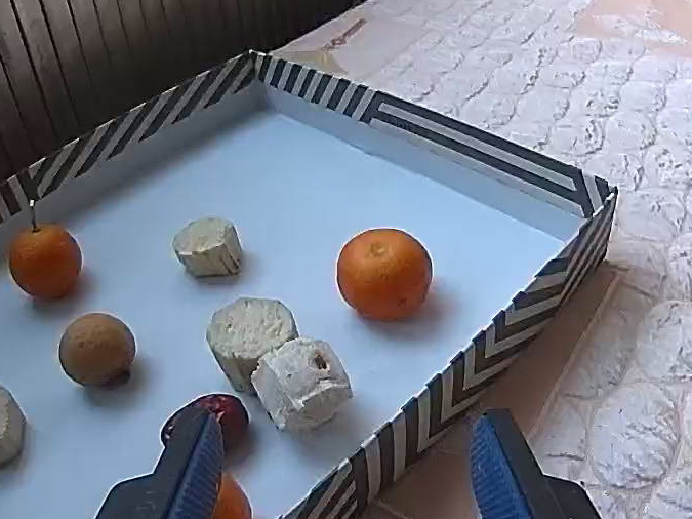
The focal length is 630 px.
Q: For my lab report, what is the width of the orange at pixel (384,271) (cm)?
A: That'd be about 3.3 cm.
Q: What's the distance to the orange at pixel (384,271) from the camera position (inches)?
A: Close to 8.5 in.
